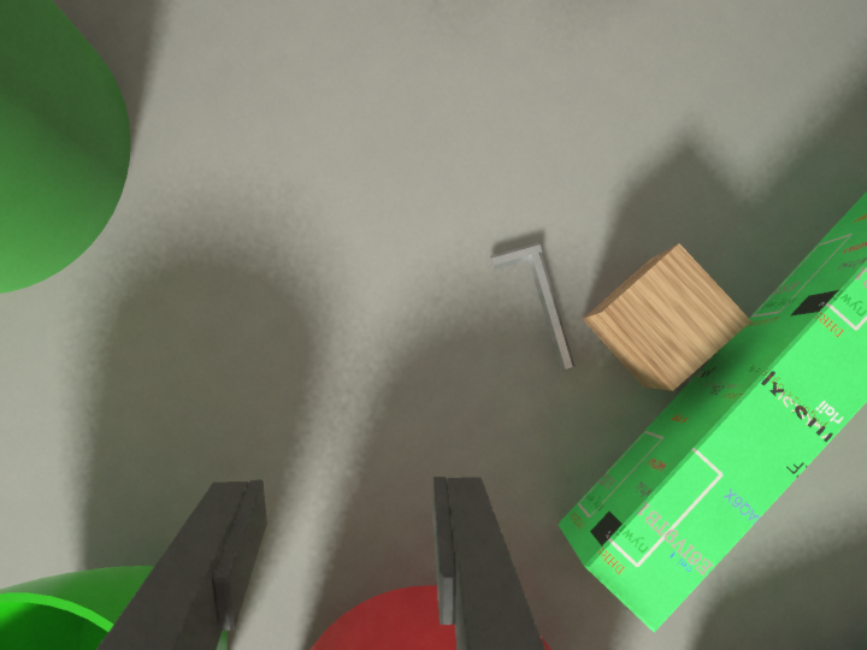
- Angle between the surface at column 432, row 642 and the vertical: 1 degree
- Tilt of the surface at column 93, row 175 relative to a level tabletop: 85 degrees
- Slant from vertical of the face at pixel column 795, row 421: 90 degrees
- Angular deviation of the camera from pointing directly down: 4 degrees
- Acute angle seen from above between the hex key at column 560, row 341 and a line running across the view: 74 degrees
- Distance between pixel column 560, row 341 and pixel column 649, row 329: 3 cm
